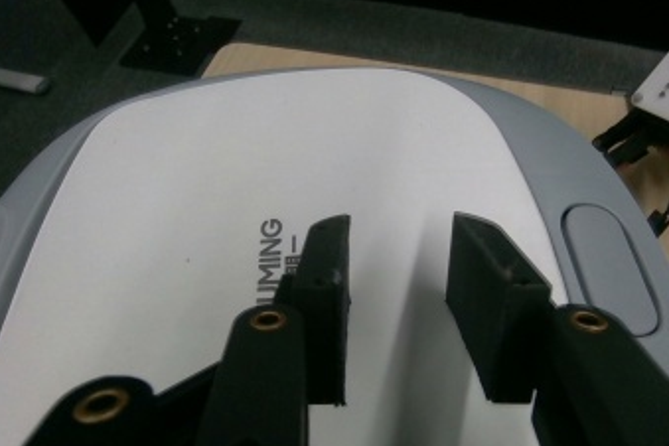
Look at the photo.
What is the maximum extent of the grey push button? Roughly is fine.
Approx. 4 cm.

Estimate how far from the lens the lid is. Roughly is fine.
Approx. 14 cm.

